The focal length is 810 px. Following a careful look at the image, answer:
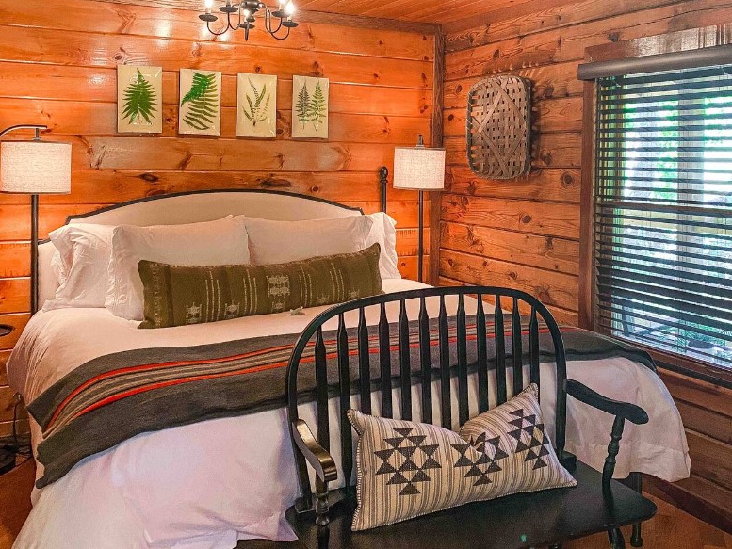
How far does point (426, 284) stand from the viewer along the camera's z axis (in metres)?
4.47

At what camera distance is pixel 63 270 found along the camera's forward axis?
3.71m

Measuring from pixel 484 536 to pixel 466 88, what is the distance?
125 inches

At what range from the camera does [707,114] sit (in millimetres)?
3107

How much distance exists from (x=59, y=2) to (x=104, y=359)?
2083 millimetres

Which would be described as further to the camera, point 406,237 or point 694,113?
point 406,237

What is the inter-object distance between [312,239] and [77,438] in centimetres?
191

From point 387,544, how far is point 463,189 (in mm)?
3040

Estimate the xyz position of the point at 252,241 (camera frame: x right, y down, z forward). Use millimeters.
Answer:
(-530, -155, 3813)

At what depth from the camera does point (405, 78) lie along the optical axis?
189 inches

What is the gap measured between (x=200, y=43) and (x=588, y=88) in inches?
77.7

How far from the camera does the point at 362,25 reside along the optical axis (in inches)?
181

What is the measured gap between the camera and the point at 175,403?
7.18 feet

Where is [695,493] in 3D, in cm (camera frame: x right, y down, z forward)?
(135, 90, 328)

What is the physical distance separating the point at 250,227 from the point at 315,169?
850 mm

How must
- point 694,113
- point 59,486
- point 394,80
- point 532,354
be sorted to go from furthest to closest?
point 394,80 > point 694,113 > point 532,354 > point 59,486

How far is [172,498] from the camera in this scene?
2098mm

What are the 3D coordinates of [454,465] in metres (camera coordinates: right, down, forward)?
(0.23, 0.50, 2.13)

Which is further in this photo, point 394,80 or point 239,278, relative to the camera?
point 394,80

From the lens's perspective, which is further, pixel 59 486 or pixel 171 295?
pixel 171 295

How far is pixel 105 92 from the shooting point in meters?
4.00

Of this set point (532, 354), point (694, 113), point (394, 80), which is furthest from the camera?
point (394, 80)

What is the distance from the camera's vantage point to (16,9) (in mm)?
3780
